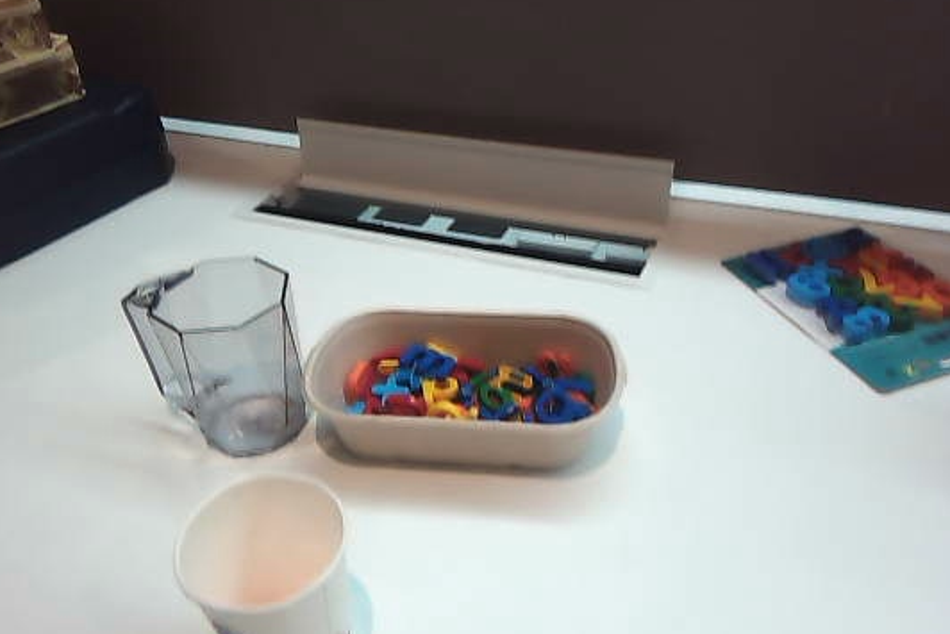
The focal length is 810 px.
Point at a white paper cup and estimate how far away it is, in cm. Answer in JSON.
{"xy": [259, 552], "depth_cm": 38.1}
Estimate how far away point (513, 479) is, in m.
0.471
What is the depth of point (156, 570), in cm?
43.7
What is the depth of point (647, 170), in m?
0.671
